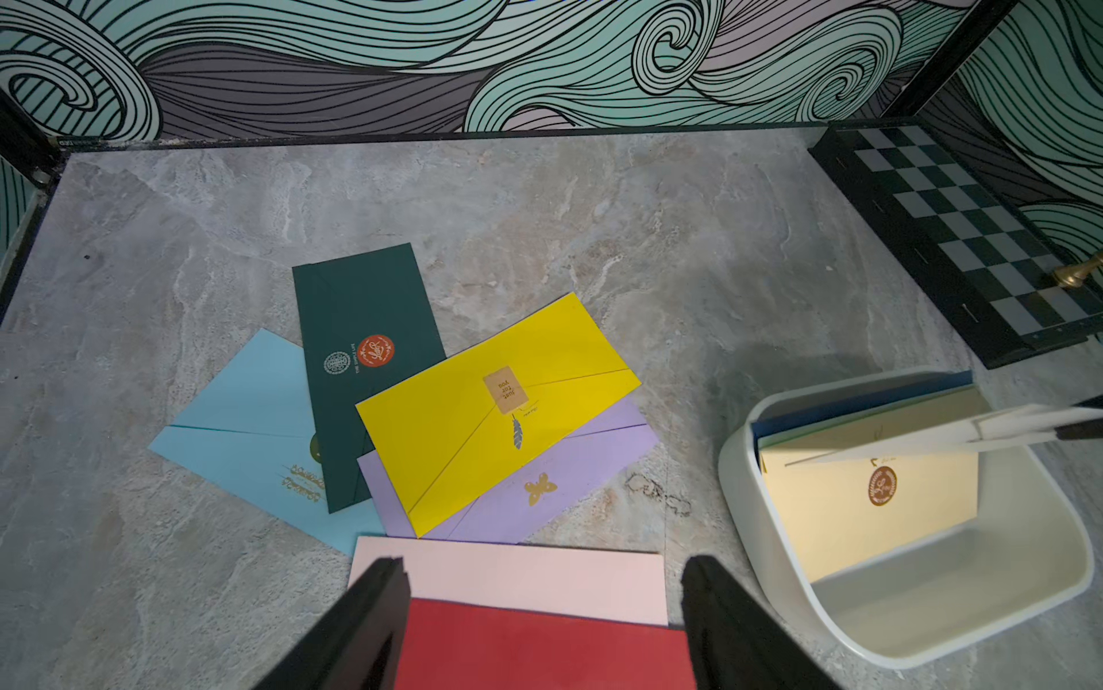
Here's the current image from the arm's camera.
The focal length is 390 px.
Which way, right or left, is the correct direction to pan the camera to centre the light blue envelope seen at (239, 437)? -> left
Coming at the light blue envelope seen at (239, 437) from the side opposite the yellow envelope seen at (469, 420): is that the right or left in the camera image? -> left
I want a half-size crop that excludes the part of the white shallow plastic storage box seen at (913, 605). Which half do I discard, right or left? -> right
Would the white shallow plastic storage box seen at (913, 605) sit on the left once the photo is rotated through 180 degrees? -> yes
Reading the image line by line, starting at the top like a page of text, which of the dark green envelope seen at (362, 298) or the yellow envelope seen at (469, 420) comes earlier? -> the dark green envelope
